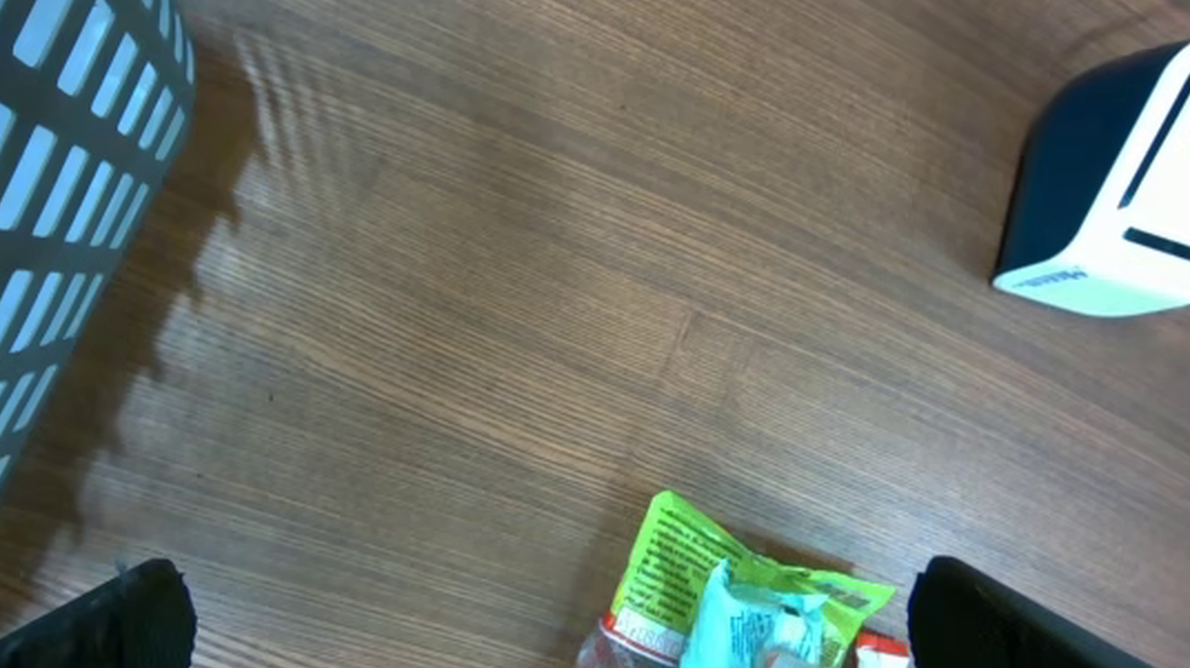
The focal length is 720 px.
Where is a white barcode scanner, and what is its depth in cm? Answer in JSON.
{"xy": [1137, 200], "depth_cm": 32.7}
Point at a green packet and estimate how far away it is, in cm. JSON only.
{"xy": [682, 544], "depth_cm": 33.7}
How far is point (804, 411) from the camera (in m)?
0.37
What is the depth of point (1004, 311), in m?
0.40
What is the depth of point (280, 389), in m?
0.32
